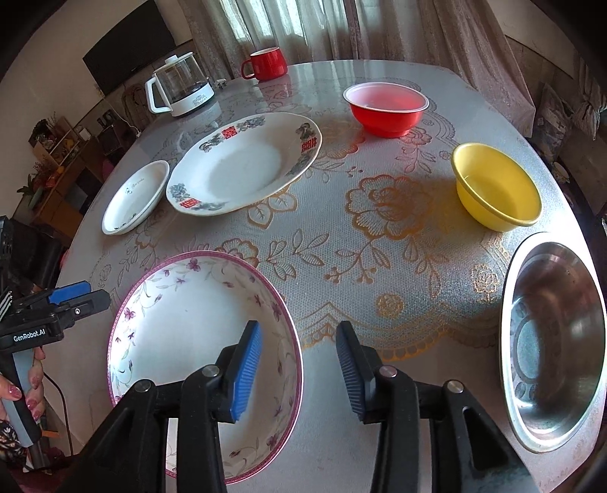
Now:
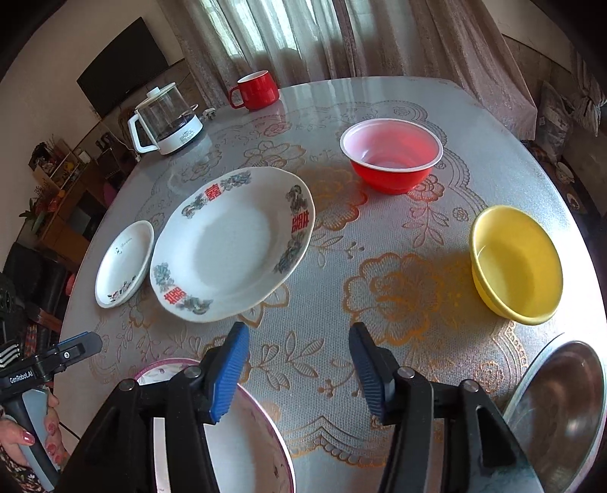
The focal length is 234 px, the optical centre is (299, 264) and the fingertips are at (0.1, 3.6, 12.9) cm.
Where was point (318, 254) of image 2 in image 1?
[323, 174]
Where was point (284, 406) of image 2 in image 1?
[290, 295]
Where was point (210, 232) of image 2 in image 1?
[225, 163]
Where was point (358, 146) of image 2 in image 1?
[358, 98]
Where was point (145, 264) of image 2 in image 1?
[158, 192]
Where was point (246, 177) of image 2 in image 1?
[260, 120]
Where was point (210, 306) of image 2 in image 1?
[225, 205]
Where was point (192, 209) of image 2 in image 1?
[209, 145]
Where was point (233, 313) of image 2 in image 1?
[248, 204]
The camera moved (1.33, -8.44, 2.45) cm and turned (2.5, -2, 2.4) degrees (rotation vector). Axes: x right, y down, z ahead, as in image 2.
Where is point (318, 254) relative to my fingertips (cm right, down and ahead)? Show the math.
Match in image 1: (323, 174)
Lens distortion: too large to triangulate
Estimated depth ≈ 23.4 cm
Right of the camera = (x - centre x) · depth / focal length = (318 - 299) · 23.4 / 234 = 1.9 cm
Down from the camera = (y - centre y) · depth / focal length = (254 - 264) · 23.4 / 234 = -1.0 cm
From the fingertips = (right, down, depth) - fingertips = (1.9, -1.0, 23.4) - (0.1, 3.6, 12.9) = (1.8, -4.6, 10.5) cm
Between the fingers? no
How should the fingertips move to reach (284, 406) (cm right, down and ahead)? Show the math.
Match in image 1: (290, 295)
Lens distortion: too large to triangulate
Estimated depth ≈ 17.0 cm
Right of the camera ≈ -1.3 cm
Down from the camera ≈ 11.9 cm
From the fingertips = (right, down, depth) - fingertips = (-1.3, 11.9, 17.0) - (0.1, 3.6, 12.9) = (-1.4, 8.3, 4.1) cm
Between the fingers? no
